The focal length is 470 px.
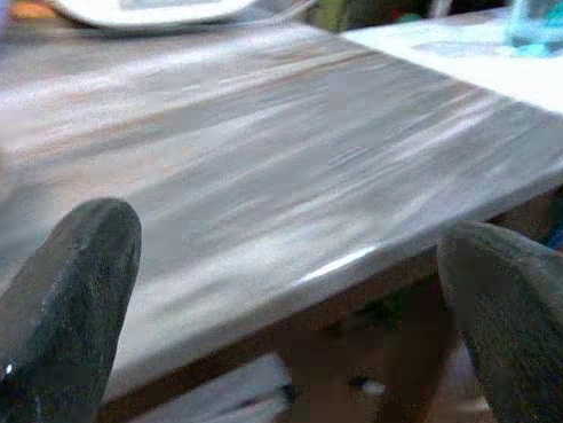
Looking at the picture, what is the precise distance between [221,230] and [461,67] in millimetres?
369

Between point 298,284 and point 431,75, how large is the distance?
30.9cm

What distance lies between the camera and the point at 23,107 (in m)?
0.344

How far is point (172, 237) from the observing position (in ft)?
0.733

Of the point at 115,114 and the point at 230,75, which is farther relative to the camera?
the point at 230,75

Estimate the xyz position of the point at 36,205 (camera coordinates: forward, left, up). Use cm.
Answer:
(23.6, 12.8, 0.3)

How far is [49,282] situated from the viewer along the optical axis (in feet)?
0.209

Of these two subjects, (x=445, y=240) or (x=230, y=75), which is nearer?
(x=445, y=240)

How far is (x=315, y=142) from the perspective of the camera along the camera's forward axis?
31.1cm

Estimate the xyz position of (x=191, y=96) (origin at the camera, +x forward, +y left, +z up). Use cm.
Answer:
(37.1, 7.3, 9.2)

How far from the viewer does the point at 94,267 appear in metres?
0.073

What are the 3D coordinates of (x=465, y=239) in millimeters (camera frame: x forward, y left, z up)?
(92, -35, -5)

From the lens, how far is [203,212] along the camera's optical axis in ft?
0.791

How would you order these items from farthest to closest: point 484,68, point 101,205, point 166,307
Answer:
point 484,68, point 166,307, point 101,205

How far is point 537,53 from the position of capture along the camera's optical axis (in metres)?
0.514

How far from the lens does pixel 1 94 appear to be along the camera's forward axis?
0.364 m

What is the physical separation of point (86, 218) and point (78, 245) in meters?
0.011

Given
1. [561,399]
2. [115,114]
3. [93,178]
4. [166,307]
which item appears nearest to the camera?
[561,399]

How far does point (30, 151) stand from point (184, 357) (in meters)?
0.183

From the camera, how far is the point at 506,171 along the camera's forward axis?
291 millimetres

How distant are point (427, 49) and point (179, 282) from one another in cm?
44.8

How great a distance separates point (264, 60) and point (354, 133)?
17.7 centimetres

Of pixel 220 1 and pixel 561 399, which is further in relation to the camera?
pixel 220 1
